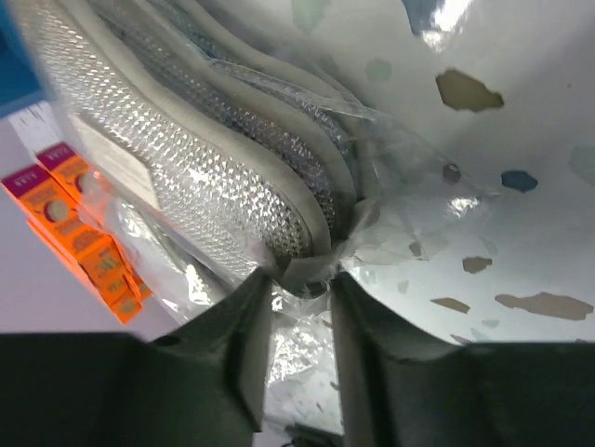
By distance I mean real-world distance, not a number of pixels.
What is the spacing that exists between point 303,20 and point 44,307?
863 mm

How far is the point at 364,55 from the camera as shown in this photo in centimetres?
11.7

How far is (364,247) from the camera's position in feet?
0.59

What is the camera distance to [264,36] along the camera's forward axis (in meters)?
0.14

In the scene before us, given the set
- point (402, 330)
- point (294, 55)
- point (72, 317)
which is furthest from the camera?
point (72, 317)

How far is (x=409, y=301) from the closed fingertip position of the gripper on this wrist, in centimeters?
6.6

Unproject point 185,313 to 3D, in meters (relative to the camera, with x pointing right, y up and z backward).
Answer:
(-0.082, -0.058, -0.252)

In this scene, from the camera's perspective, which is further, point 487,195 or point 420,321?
point 420,321

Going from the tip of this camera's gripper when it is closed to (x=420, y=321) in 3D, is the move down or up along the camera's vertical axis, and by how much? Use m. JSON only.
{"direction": "down", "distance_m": 0.030}

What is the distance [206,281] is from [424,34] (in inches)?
6.90

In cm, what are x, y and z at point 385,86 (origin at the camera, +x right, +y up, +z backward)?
(2.6, 4.7, -11.9)

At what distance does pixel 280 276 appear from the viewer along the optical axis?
0.408 feet

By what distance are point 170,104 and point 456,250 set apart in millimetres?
115

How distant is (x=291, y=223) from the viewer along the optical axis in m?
0.11

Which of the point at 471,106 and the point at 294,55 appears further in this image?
the point at 294,55

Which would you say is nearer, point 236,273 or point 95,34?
point 95,34

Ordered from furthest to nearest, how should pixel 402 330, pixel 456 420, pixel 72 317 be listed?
pixel 72 317 → pixel 402 330 → pixel 456 420

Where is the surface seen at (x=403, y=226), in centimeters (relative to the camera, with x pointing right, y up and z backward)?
(4.1, 0.1, -15.4)

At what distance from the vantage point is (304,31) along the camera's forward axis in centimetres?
12.6

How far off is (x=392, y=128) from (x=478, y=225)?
4.5 cm

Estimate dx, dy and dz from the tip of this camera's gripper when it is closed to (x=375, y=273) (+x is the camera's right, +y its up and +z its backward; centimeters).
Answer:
(3.7, -0.5, -3.8)

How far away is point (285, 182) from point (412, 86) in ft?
0.16

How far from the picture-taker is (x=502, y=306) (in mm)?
144

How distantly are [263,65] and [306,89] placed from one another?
0.73 inches

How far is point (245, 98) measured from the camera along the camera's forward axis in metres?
0.12

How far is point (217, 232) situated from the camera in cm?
13.5

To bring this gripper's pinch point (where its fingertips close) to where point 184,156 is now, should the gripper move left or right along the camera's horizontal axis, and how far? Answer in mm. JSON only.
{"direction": "left", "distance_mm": 39}
